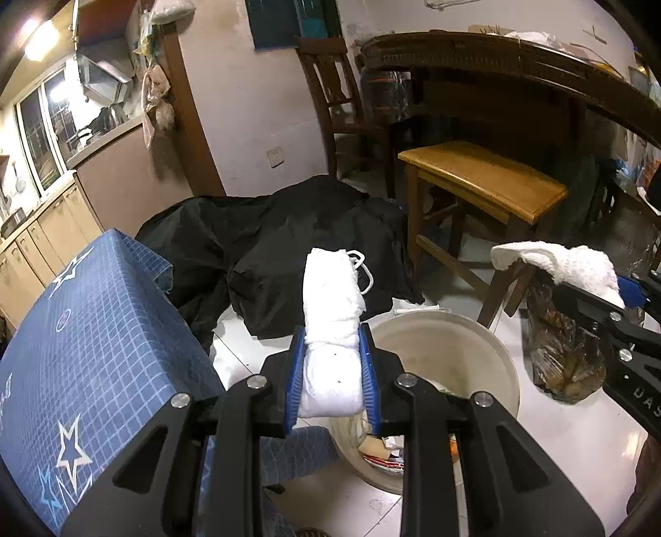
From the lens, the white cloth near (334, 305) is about 107 millimetres away.
